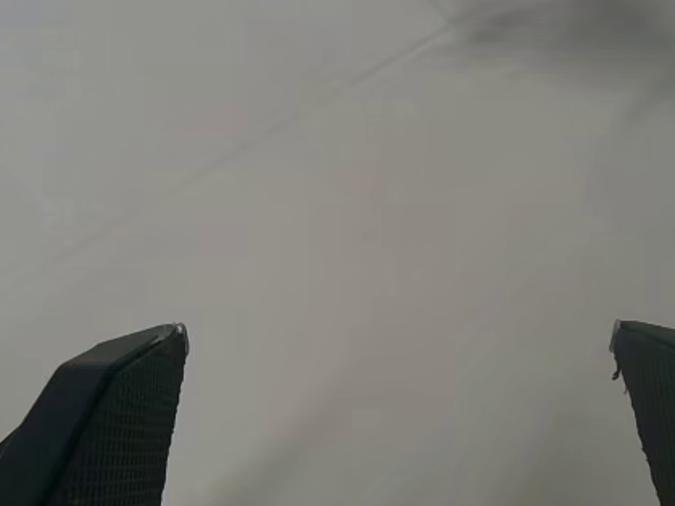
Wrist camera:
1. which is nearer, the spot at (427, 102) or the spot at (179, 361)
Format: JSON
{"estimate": "spot at (179, 361)"}
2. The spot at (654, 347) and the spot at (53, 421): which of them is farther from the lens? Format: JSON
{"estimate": "spot at (654, 347)"}
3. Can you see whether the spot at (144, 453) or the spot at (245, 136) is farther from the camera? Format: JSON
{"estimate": "spot at (245, 136)"}
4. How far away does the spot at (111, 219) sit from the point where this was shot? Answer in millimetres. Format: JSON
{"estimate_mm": 274}
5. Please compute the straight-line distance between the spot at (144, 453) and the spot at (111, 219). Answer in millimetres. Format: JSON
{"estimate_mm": 208}
